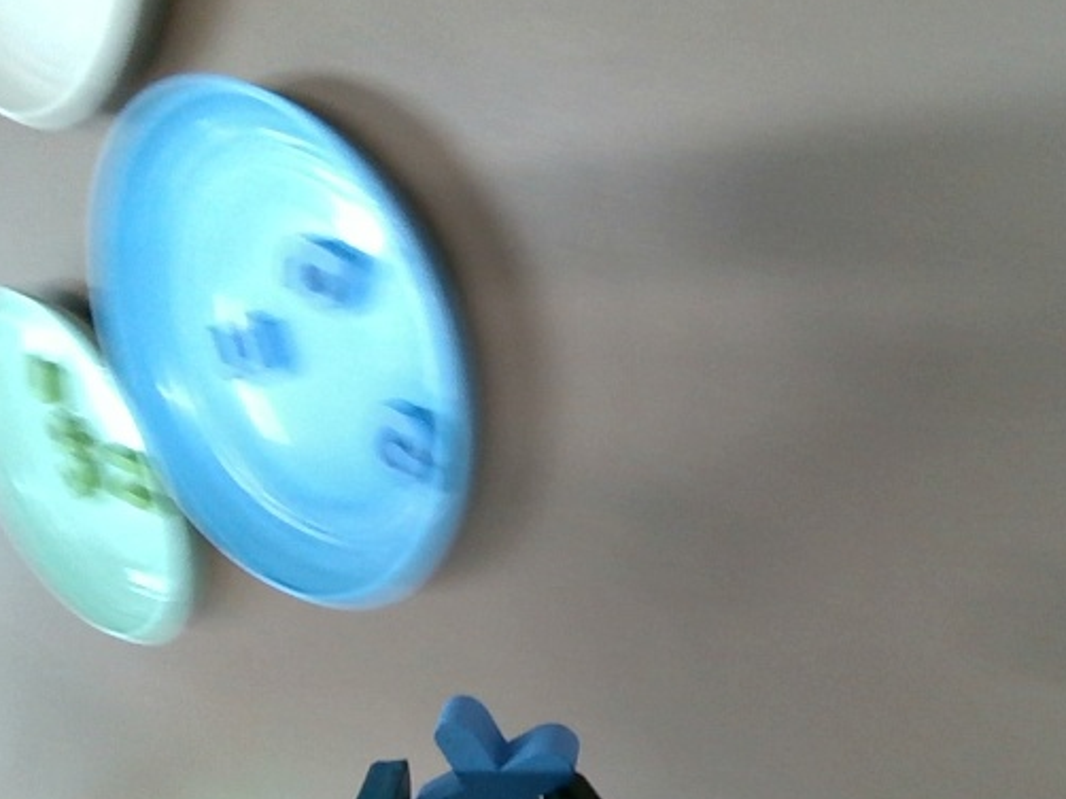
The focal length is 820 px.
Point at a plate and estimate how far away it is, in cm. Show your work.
Location: (277, 319)
Endpoints: (167, 79), (404, 594)
Span in the image = √((404 - 167)² + (594 - 79)²) = 567 px
Real span ≈ 20.4 cm
Distance from the camera = focal length × real span / span in the image = 820 × 20.4 / 567 = 29.5 cm
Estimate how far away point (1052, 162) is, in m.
0.176
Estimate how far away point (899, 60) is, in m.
0.183
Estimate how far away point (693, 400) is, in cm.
24.4
